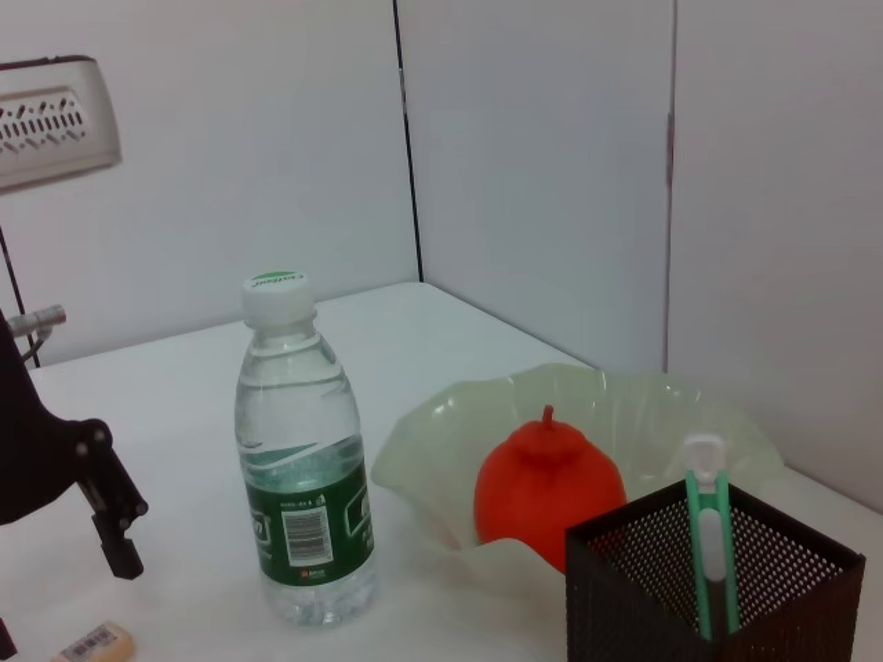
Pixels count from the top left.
Operator: Can you work out the 3D position of the bottle relative to the camera? Please use x right, y down, z forward and give the numbers in metres.
Robot: (-0.071, 0.050, 0.390)
